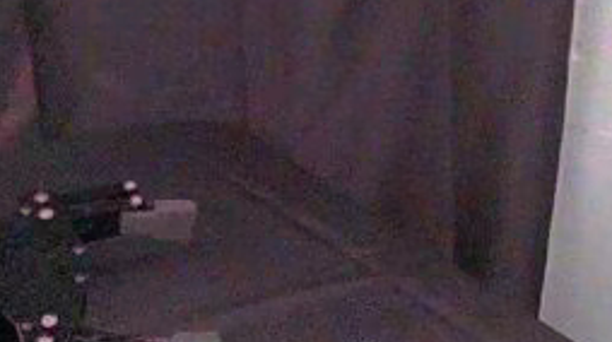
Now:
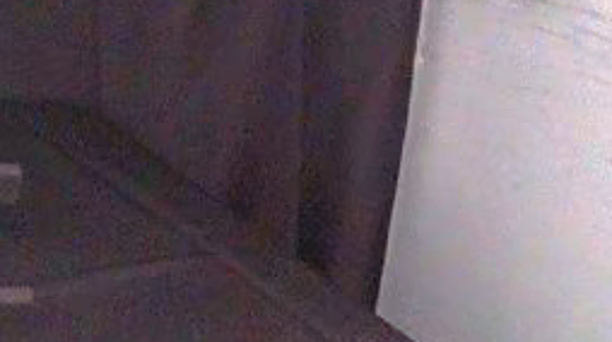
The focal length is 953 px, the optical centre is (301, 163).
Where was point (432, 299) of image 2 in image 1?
[599, 306]
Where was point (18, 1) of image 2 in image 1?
[160, 24]
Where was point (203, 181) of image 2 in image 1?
[353, 194]
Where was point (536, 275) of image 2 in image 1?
out of view
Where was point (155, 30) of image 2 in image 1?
[297, 43]
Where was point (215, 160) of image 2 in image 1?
[364, 171]
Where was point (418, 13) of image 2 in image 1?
[570, 6]
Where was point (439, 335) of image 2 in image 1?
out of view
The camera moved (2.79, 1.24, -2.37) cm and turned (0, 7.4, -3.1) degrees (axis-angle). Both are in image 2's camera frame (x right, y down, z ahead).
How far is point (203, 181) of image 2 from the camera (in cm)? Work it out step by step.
Match in image 1: (353, 194)
Lens distortion: small
With the camera's turn undone = (353, 194) rotated by (0, -7.4, 3.1) degrees = (228, 193)
Parallax in x = 228 − 203 = 25 px
Pixels from centre = 228 − 301 = -73 px
Depth = (focal length × move right − pixels from centre × move ahead) / parallax = (953 × 2.79 − (-73) × (-2.37)) / 25 = (2658.87 − 173.01) / 25 = 2485.86 / 25 = 99.4 cm
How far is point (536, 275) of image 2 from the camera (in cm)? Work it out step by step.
Match in image 1: out of view, so can't triangulate
Depth by eye ≈ 88.9 cm
